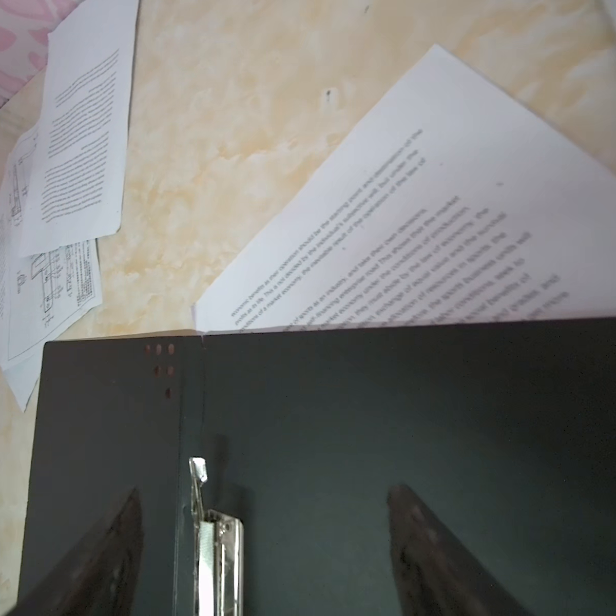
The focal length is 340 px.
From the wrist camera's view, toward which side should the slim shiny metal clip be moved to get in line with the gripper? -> right
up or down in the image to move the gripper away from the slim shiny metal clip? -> up
